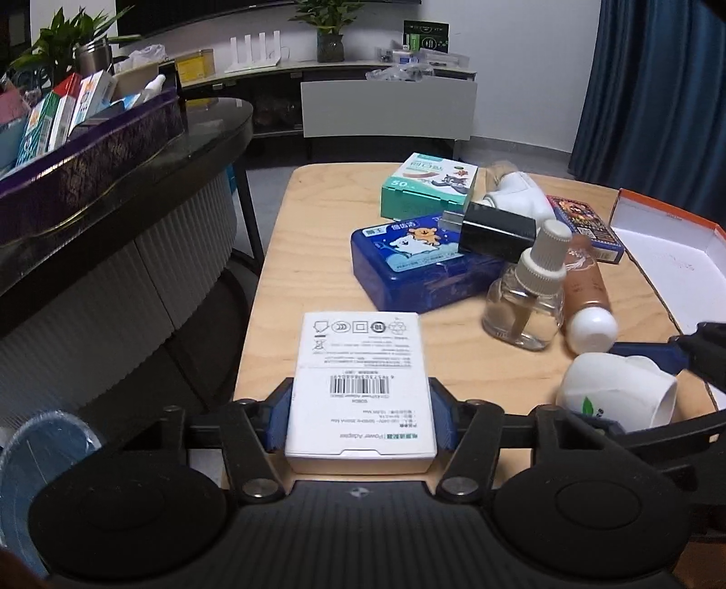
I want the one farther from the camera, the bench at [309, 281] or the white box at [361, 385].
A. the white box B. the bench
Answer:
B
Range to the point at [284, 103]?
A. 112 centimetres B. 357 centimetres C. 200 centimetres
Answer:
A
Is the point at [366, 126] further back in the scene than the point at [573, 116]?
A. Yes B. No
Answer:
B
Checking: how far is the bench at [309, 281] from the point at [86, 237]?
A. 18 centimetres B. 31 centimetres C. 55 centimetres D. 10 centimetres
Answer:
A
